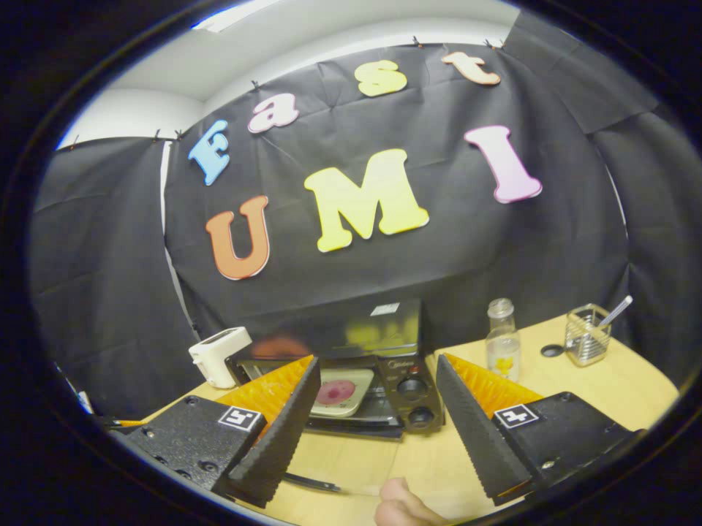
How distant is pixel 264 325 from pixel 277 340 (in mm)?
406

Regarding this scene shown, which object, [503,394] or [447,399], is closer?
[503,394]

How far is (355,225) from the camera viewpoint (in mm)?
716

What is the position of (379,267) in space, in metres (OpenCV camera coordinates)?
(0.083, 0.016, 0.696)

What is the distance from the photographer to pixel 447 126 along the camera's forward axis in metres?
0.611

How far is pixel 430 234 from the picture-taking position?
65.5 centimetres

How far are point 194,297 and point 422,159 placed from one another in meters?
1.015

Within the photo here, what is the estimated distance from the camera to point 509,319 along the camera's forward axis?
30.1 centimetres

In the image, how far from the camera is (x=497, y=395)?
77 mm

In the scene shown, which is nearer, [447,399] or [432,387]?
[447,399]

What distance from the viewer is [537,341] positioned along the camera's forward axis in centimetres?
41.2

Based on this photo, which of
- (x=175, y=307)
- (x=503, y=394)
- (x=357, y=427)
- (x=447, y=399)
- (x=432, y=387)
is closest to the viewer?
(x=503, y=394)

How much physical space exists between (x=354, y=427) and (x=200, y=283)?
80.9 centimetres

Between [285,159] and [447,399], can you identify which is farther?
[285,159]

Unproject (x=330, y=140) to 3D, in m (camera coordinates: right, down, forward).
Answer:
(-0.082, -0.494, 0.734)

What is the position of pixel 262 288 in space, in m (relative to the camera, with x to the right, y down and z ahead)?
(-0.315, 0.102, 0.785)

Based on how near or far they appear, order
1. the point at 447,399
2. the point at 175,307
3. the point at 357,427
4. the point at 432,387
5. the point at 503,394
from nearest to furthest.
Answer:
the point at 503,394 < the point at 447,399 < the point at 432,387 < the point at 357,427 < the point at 175,307

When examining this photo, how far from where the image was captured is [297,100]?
75.8cm

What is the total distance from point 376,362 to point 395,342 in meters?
0.043

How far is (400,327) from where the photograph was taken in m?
0.343

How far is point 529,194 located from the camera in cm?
54.6

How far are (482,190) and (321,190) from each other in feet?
1.694

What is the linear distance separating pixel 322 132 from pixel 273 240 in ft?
1.585
